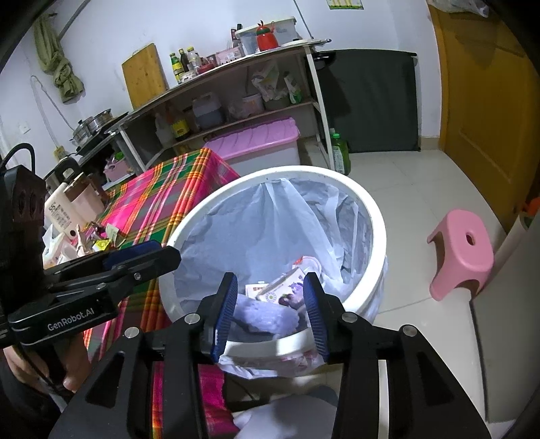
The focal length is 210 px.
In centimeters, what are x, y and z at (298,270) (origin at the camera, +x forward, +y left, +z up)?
(28.0, -4.2, -5.9)

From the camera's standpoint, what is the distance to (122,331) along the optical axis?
0.561 ft

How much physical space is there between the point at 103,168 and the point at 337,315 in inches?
61.16

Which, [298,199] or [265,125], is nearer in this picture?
[298,199]

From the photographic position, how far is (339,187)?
0.236m

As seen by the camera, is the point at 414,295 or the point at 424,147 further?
the point at 424,147

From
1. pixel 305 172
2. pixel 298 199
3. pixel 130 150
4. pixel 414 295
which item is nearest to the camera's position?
pixel 305 172

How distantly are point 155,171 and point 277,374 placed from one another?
534mm

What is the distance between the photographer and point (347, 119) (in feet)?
3.457

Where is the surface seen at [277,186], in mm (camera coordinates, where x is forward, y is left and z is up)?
(294, -13, 58)

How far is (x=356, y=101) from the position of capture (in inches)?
37.85

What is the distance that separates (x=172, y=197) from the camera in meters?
0.347

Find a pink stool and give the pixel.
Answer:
[462, 250]

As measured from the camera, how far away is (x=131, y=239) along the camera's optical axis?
29.8cm

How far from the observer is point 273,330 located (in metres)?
0.197

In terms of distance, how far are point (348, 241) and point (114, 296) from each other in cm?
25.3

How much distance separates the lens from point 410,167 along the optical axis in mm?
972

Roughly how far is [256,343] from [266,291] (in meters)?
0.130
